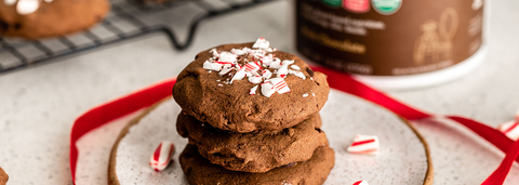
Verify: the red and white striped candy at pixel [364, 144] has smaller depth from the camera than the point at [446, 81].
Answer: yes
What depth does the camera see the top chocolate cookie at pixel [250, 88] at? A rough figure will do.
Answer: 30 cm
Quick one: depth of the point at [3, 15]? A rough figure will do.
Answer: 42 cm
